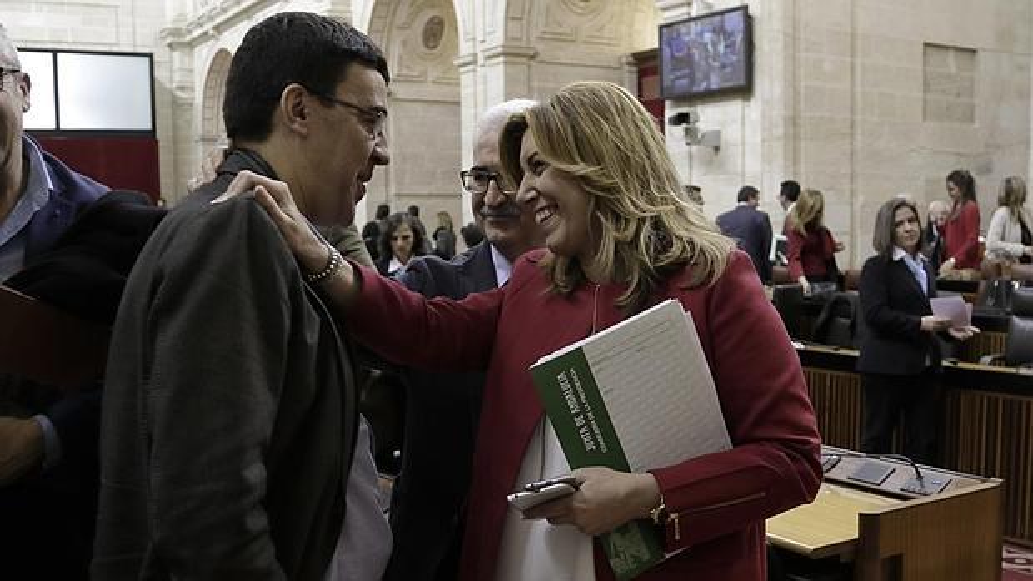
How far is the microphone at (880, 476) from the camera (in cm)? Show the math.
Edge pixels: (822, 461), (948, 487)
Physical size across the view ≈ 37.8 cm
Size in the image = √((948 − 822)² + (487 − 461)²) = 129 px
Focal length ≈ 1060 px
Distance = focal length × physical size / size in the image = 1060 × 37.8 / 129 = 310.6 cm
